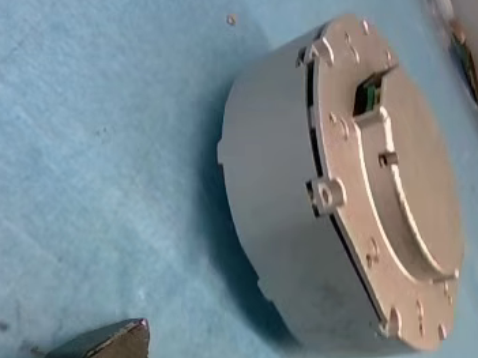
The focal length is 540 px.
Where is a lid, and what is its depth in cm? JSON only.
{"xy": [391, 187], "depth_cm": 14.0}
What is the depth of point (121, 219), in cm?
12.5
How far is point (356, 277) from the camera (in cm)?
13.1
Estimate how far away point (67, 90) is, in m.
0.121
